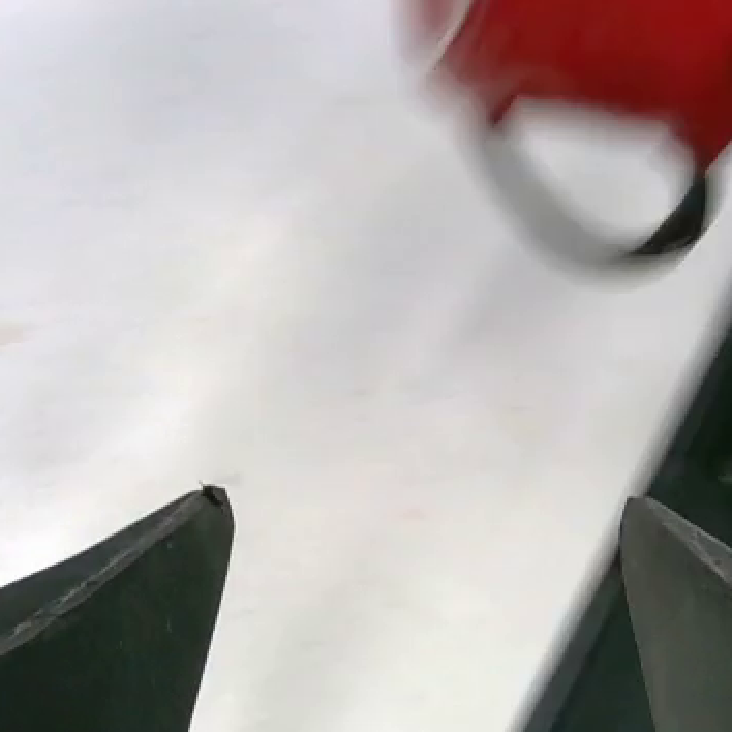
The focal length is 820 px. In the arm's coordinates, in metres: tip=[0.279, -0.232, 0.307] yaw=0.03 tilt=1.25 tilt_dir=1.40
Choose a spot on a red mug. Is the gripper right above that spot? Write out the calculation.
Red mug: at (629, 15)
Going straight down, the gripper lands at: (140, 610)
Gap right in the image ≈ 0.011 m
Gap up in the image ≈ 0.080 m
Image right, in the arm's axes = (cos(yaw), sin(yaw)) = (cos(0.03), sin(0.03)) = (1.000, 0.030)
Image up, in the arm's axes = (-sin(yaw), cos(yaw)) = (-0.030, 1.000)
Move = gap right × image right + gap up × image up = 0.011 × (1.000, 0.030) + 0.080 × (-0.030, 1.000) = (0.009, 0.080) m
New position = tip + move = (0.279, -0.232) + (0.009, 0.080) = (0.288, -0.152) m
Length of the move = √(0.009² + 0.080²) = 0.081 m
Lined up (within 0.02 m)? 0.081 ≥ 0.02, so no
